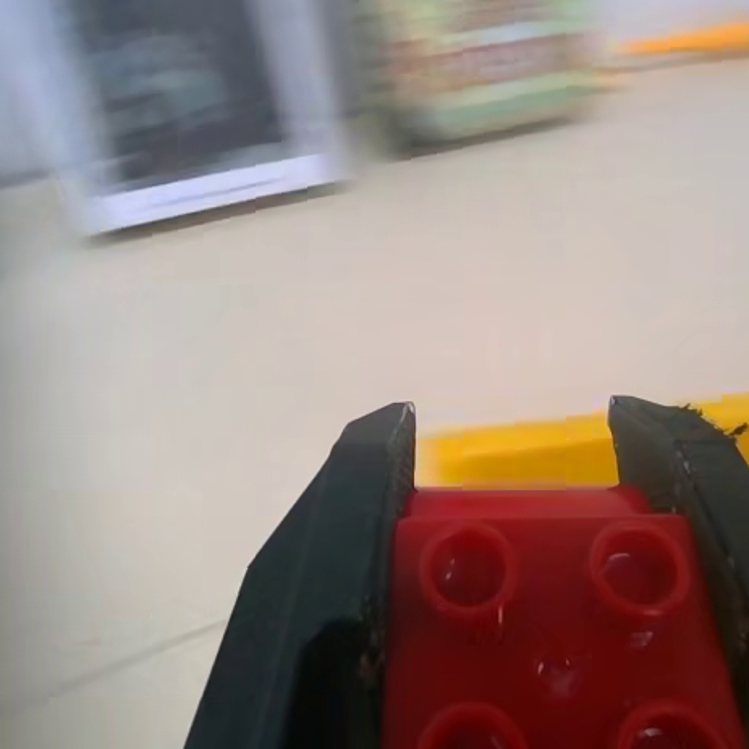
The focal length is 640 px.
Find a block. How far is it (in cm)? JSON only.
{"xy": [547, 620], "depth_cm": 6.4}
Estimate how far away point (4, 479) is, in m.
0.281
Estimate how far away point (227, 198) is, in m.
0.436
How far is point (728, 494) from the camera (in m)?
0.070
